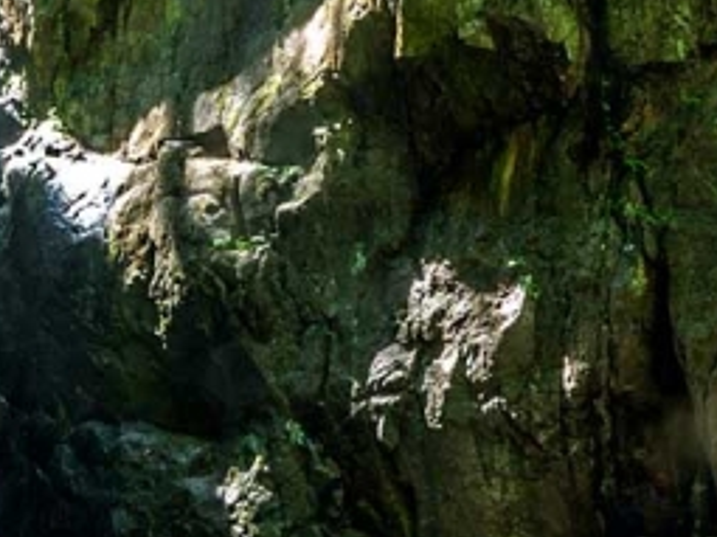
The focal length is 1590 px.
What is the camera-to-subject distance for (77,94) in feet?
49.4

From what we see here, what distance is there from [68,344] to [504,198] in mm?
4872

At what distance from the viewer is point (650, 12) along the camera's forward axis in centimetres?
1105

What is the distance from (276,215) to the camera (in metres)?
13.1

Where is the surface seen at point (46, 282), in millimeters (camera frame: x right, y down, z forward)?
(-2943, 130, 14864)

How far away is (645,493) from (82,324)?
577 centimetres

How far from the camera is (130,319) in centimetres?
1404

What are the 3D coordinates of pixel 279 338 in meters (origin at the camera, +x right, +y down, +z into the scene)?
(-0.66, 0.57, 13.04)

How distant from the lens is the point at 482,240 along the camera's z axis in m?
11.9

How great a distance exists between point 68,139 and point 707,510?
7.32 m

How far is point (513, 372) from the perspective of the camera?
11415 mm

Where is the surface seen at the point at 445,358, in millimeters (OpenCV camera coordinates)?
(636, 665, 11829)

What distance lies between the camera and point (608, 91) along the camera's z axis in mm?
11308

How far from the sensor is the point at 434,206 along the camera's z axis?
12.5 meters

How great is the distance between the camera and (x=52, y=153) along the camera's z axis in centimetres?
1516
